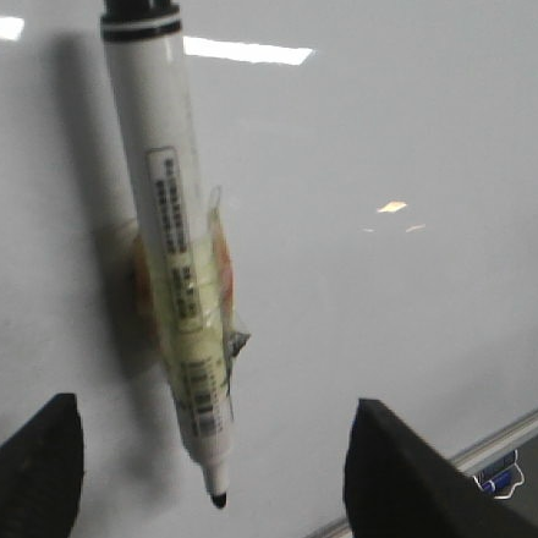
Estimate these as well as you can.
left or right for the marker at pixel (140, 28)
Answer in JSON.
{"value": "left"}

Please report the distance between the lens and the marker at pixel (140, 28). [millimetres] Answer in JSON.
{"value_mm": 109}

